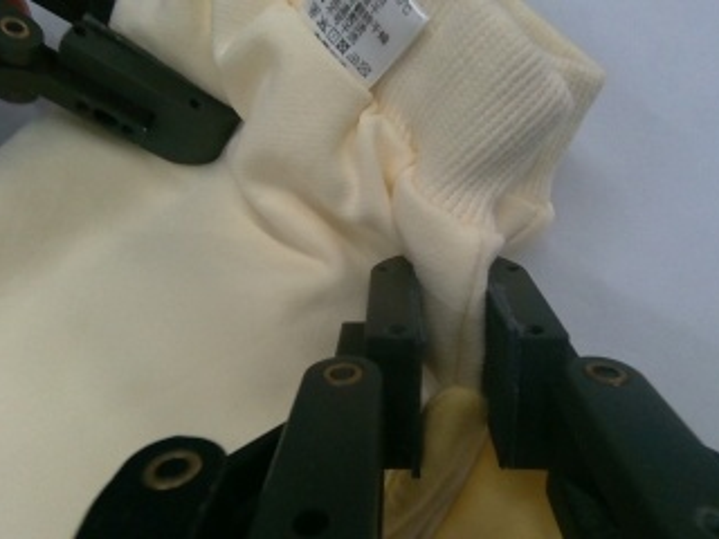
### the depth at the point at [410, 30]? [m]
The camera is 0.085 metres from the point at [410, 30].

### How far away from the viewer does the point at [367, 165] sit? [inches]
3.7 inches from the camera.

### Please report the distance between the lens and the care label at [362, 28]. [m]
Roughly 0.090 metres.

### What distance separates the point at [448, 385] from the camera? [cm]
Estimated at 9.2 centimetres.

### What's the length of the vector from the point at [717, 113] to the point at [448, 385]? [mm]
I'd say 104 millimetres.

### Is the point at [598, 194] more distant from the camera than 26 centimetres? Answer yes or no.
no

